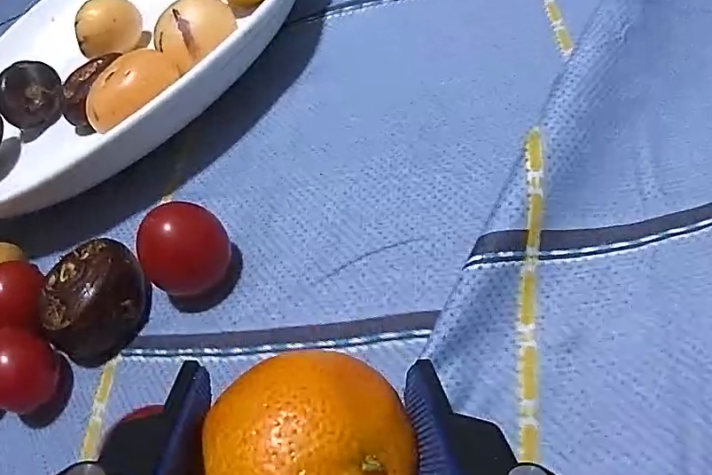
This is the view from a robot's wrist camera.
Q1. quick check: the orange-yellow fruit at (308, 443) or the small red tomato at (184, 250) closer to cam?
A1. The orange-yellow fruit

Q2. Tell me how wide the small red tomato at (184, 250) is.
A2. 2.9 cm

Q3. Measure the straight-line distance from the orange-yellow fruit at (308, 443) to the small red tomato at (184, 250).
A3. 8.1 cm

